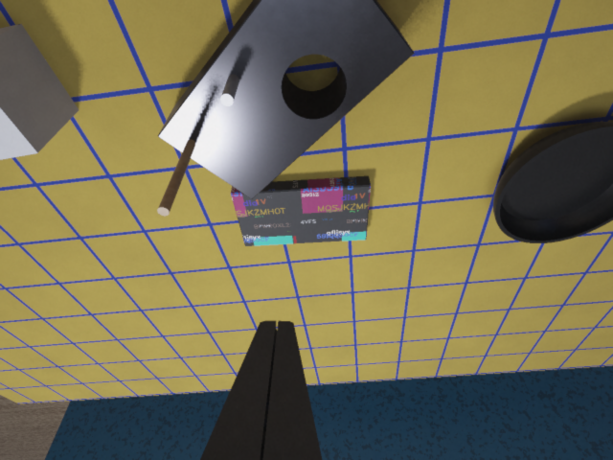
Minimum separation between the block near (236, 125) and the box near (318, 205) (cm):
1 cm
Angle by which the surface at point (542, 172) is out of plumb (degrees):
90°
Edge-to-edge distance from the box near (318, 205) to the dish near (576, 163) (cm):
8 cm
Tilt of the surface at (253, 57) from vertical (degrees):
90°
